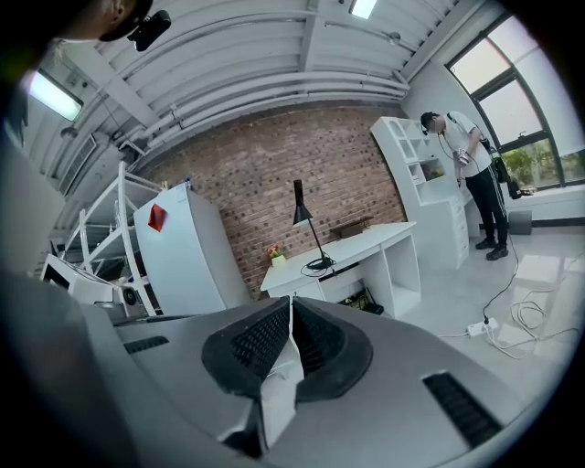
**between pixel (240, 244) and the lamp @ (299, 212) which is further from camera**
pixel (240, 244)

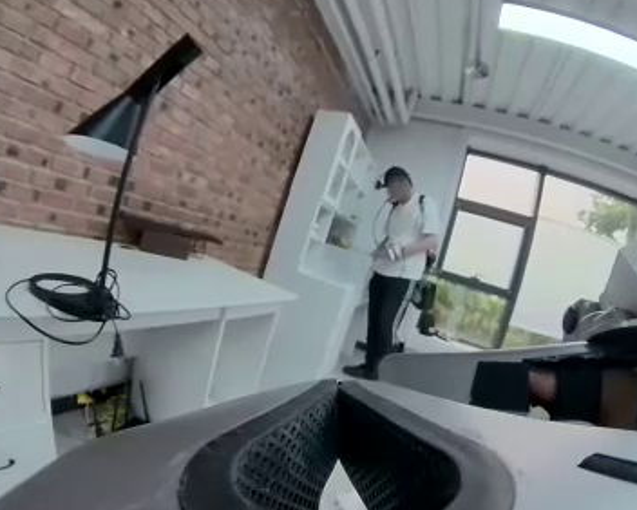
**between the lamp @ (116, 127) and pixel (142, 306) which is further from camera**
pixel (142, 306)

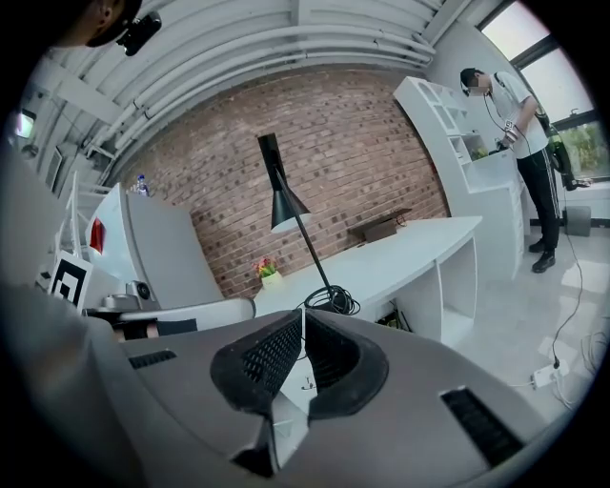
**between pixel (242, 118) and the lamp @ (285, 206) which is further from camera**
pixel (242, 118)

